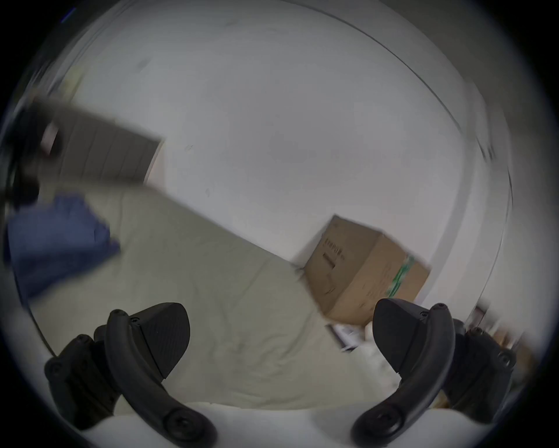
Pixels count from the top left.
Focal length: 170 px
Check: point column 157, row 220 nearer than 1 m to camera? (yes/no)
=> Yes
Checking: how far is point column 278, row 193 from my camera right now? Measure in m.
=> 1.171 m
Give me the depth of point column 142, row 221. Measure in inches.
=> 23.9 in
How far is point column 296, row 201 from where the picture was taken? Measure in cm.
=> 118.8 cm
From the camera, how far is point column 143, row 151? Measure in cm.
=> 87.2 cm
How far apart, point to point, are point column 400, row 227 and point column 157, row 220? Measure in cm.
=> 182.9 cm
